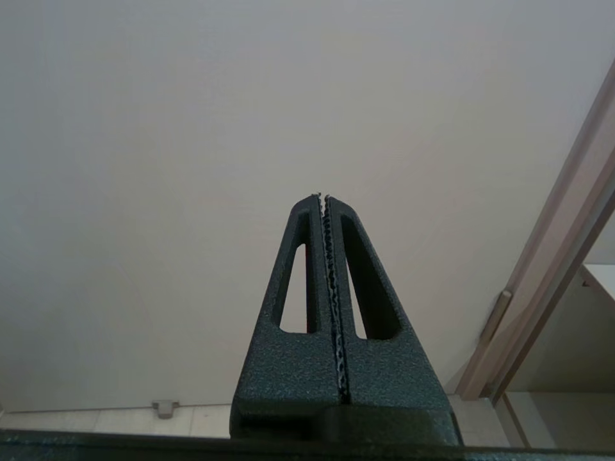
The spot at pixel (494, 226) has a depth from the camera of 0.617 m.
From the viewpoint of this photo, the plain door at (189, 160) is 0.512 m away.
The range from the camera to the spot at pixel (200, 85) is 0.458 m.
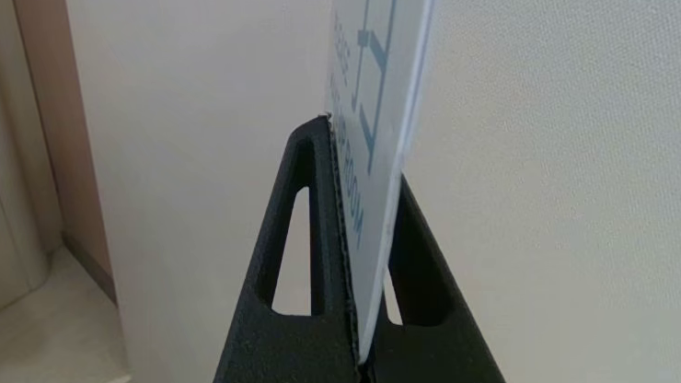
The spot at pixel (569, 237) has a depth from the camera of 0.306 m.
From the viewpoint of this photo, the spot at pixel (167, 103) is 0.489 m away.
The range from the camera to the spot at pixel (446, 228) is 0.357 m.
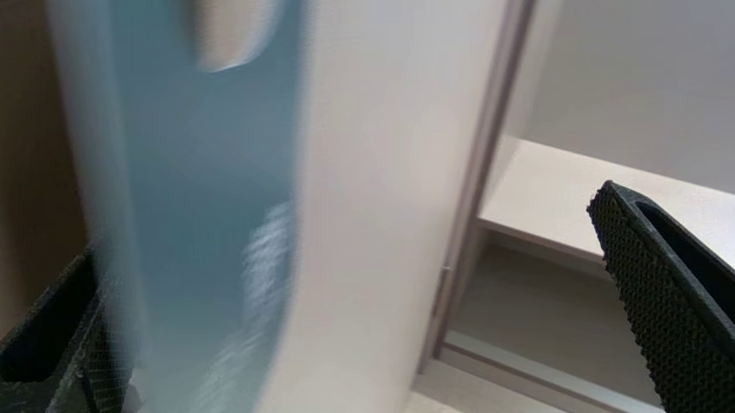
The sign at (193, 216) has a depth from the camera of 0.115 m.
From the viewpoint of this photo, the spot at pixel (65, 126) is 0.120 m away.
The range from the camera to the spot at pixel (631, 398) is 1.224 m.
